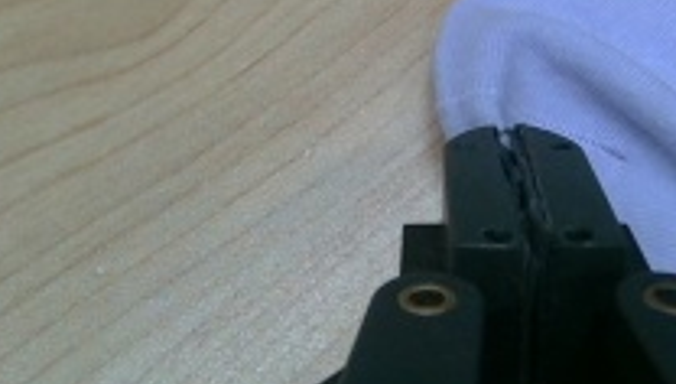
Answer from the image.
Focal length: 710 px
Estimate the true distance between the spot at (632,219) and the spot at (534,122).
0.8 inches
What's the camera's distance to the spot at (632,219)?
3.7 inches
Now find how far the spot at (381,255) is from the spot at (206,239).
1.1 inches
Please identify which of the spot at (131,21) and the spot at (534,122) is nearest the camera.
the spot at (534,122)
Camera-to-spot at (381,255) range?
4.4 inches
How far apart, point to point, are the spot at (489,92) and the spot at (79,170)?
2.6 inches
